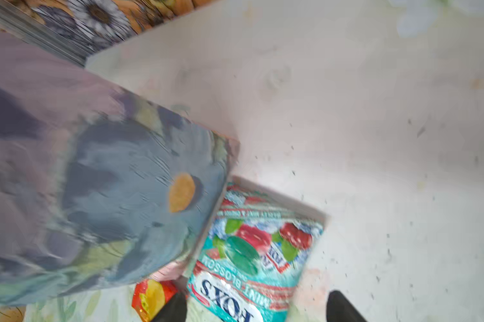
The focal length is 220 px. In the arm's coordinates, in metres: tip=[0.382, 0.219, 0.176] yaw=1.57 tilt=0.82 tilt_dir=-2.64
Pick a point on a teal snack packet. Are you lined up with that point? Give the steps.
Teal snack packet: pixel (261, 240)
Going straight down, the gripper lands at: (326, 261)
Error right in the image ≈ -0.062 m
Error up in the image ≈ 0.019 m
Image right, in the arm's axes = (cos(yaw), sin(yaw)) = (cos(1.57), sin(1.57)) = (0.001, 1.000)
Image up, in the arm's axes = (-sin(yaw), cos(yaw)) = (-1.000, 0.001)
Move = error right × image right + error up × image up = -0.062 × (0.001, 1.000) + 0.019 × (-1.000, 0.001) = (-0.019, -0.062) m
Goal = tip + move = (0.382, 0.219) + (-0.019, -0.062) = (0.363, 0.157) m
Distance to move = √((-0.019)² + (-0.062)²) = 0.065 m
Lined up (within 0.02 m)? 0.065 ≥ 0.02, so no
